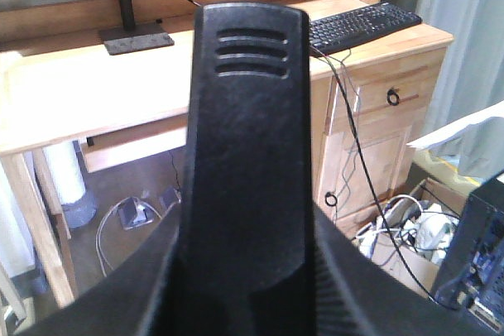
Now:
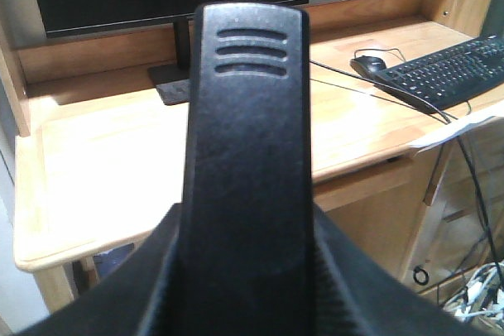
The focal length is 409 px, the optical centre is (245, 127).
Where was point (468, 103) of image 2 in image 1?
[350, 50]
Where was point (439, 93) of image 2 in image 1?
[327, 42]
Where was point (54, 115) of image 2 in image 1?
[19, 63]
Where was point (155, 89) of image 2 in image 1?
[103, 45]
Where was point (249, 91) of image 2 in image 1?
moved
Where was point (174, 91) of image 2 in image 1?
[118, 45]
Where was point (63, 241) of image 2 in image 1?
[23, 135]
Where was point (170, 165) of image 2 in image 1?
[108, 92]
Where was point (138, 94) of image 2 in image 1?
[89, 48]
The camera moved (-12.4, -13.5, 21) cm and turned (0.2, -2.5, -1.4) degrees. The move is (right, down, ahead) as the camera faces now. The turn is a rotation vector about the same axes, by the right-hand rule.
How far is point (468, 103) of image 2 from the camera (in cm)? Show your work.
Match in image 1: (350, 50)
Lens distortion: small
Corrected for the turn = (350, 50) rotated by (-0.2, 2.5, 1.4) degrees = (371, 53)
Parallax in x = 371 - 468 = -97 px
Pixels from centre = 371 - 245 = 126 px
Depth = (focal length * move right - pixels from centre * move ahead) / parallax = (409 * (-12.4) - 126 * 21) / (-97) = (-5071.6 - 2646) / (-97) = -7717.6 / (-97) = 79.6 cm
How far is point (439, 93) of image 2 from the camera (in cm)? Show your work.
Match in image 1: (327, 42)
Lens distortion: small
Corrected for the turn = (327, 42) rotated by (-0.2, 2.5, 1.4) degrees = (348, 45)
Parallax in x = 348 - 439 = -91 px
Pixels from centre = 348 - 245 = 103 px
Depth = (focal length * move right - pixels from centre * move ahead) / parallax = (409 * (-12.4) - 103 * 21) / (-91) = (-5071.6 - 2163) / (-91) = -7234.6 / (-91) = 79.5 cm
